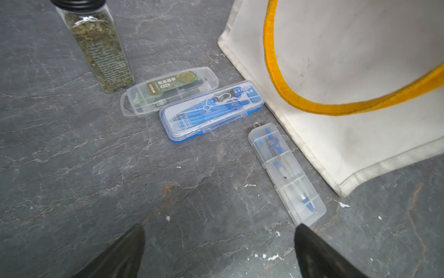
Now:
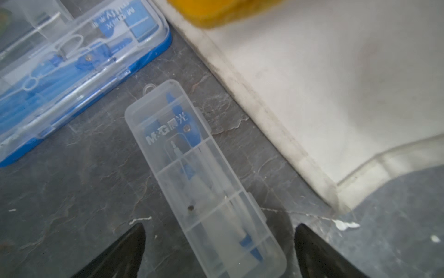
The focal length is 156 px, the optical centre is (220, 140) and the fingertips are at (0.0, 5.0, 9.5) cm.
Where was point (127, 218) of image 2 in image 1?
[243, 183]
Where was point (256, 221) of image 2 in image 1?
[312, 189]
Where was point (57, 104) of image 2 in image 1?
[217, 119]
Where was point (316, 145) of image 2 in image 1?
[329, 166]
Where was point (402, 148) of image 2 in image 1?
[362, 170]
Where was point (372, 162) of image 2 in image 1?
[352, 176]
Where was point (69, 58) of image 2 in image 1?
[222, 101]
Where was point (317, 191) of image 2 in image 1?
[331, 186]
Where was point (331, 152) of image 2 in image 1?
[335, 170]
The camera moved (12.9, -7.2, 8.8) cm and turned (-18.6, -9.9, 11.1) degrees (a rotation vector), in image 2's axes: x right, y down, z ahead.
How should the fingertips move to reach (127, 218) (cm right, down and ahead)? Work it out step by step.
Match in image 1: (243, 183)
Lens distortion: small
Corrected for the turn = (243, 183) rotated by (18.6, 9.9, -11.1) degrees = (274, 124)
Disparity in x = 274 - 127 = 147 px
Pixels from centre = 274 - 220 = 54 px
Depth = (focal length × move right - pixels from centre × move ahead) / disparity = (156 × 12.9 - 54 × 8.8) / 147 = (2012.4 - 475.2) / 147 = 1537.2 / 147 = 10.5 cm
Right of the camera ≈ -6.3 cm
Down from the camera ≈ 4.9 cm
Offset = (right, down, depth) - fingertips = (-6.3, 4.9, 10.5) - (0.0, 5.0, 9.5) = (-6.3, -0.1, 1.0) cm
Between the fingers? no
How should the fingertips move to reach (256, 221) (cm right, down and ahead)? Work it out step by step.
Match in image 1: (312, 189)
Lens distortion: small
Corrected for the turn = (312, 189) rotated by (18.6, 9.9, -11.1) degrees = (353, 117)
Disparity in y = 117 - 221 = -104 px
Pixels from centre = 117 - 140 = -23 px
Depth = (focal length × move down - pixels from centre × move ahead) / disparity = (156 × (-7.2) - (-23) × 8.8) / (-104) = (-1123.2 - (-202.4)) / (-104) = -920.8 / (-104) = 8.9 cm
Right of the camera ≈ 2.1 cm
Down from the camera ≈ 4.3 cm
Offset = (right, down, depth) - fingertips = (2.1, 4.3, 8.9) - (0.0, 5.0, 9.5) = (2.1, -0.7, -0.6) cm
Between the fingers? maybe
